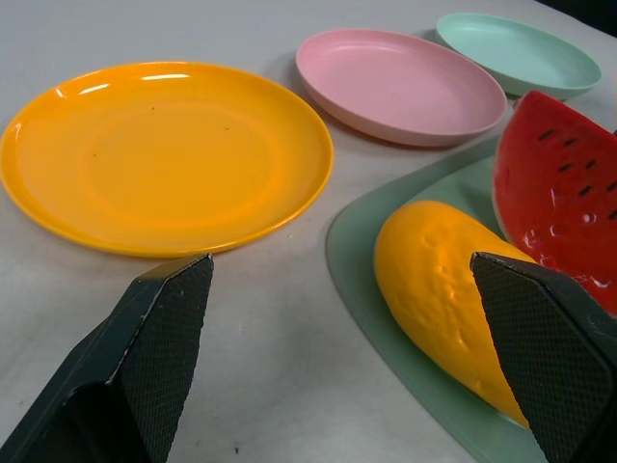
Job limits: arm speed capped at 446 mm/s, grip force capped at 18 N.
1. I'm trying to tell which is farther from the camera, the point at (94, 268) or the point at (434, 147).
point at (434, 147)
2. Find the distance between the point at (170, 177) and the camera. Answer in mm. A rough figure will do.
237
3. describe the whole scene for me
Three plates, orange, pink and mint green, sit on a pale grey tabletop. On the right, a dull green mat or tray holds a yellow-orange oblong item that looks like a mango and a shiny red piece with watermelon-style seed marks. Two dark textured gripper jaws come in from the bottom corners.
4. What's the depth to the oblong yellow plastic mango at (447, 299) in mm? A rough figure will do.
147
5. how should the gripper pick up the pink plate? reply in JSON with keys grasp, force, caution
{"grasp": "pinch the rim with one jaw inside and one outside", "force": "light to moderate", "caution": "keep it level and stay clear of the mint plate next to it"}
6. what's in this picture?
A gripper's two dark jaws over a light table with orange, pink and mint plates, plus a yellow-orange mango-like object and a red piece with black seed marks on a green surface.
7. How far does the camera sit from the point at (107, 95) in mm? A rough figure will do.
271
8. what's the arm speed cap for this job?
The arm speed is capped at 446 mm/s.
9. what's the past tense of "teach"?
The past tense of "teach" is "taught".
